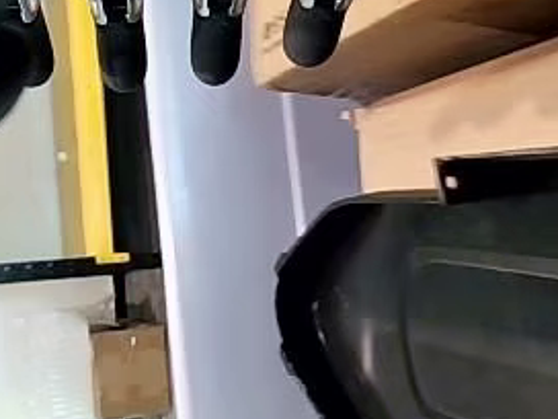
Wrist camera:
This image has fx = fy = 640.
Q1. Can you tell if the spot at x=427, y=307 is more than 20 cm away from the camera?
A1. yes

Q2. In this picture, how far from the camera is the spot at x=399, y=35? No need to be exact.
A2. It's about 26 cm away.

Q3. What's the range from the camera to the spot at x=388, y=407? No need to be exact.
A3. Depth: 30 cm.

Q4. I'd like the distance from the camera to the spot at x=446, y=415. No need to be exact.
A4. Maybe 28 cm.

